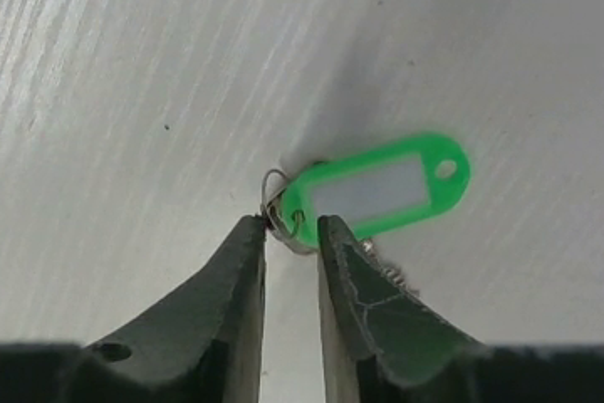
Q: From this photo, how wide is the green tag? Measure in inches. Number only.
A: 0.8
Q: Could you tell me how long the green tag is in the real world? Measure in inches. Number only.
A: 1.9
